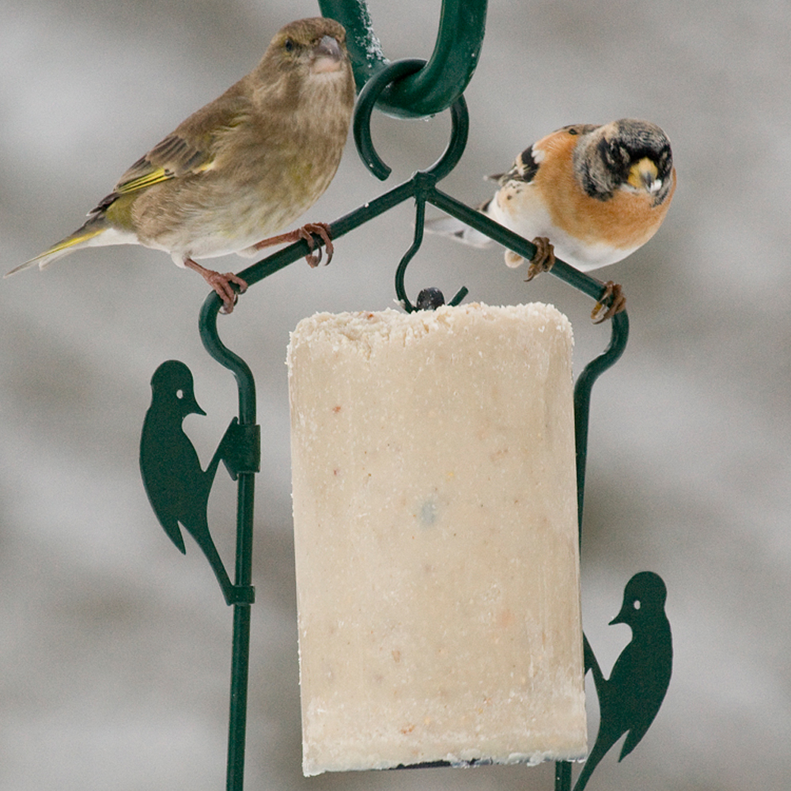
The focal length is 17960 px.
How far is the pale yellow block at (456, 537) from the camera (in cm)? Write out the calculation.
Edge pixels: (441, 306), (459, 765)
True size ≈ 15.0 cm
Apparent size = √((459 − 441)² + (765 − 306)²) = 459 px
Depth = focal length × true size / apparent size = 17960 × 15.0 / 459 = 586.9 cm
